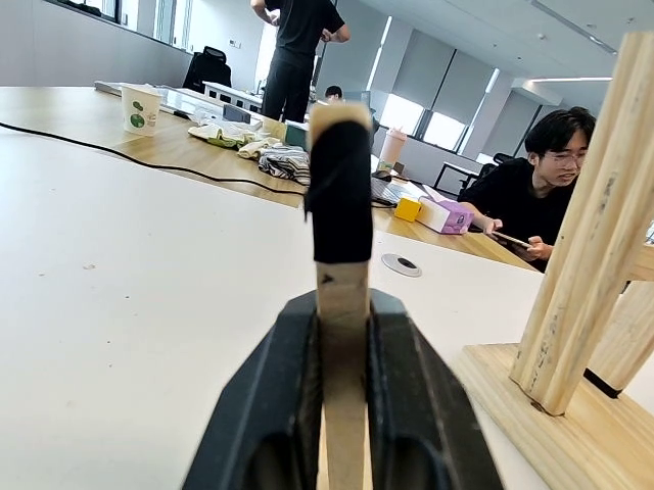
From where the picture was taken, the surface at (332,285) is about 6.9 centimeters away.
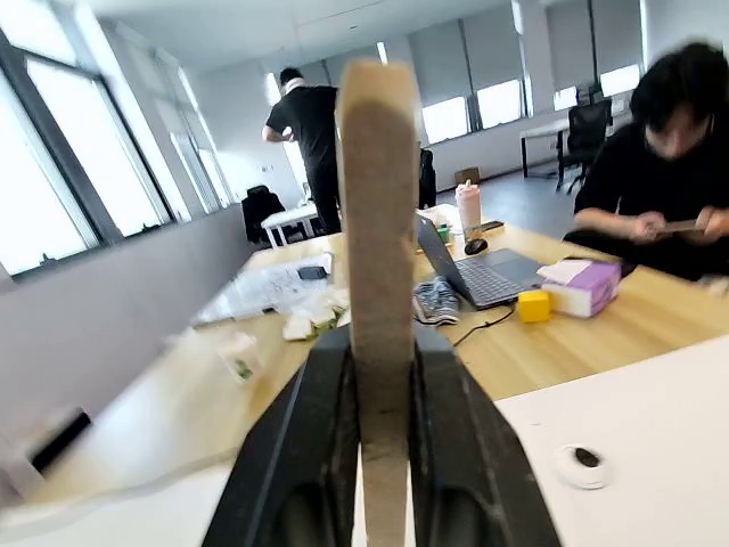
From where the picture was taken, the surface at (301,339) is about 90.9 centimeters away.
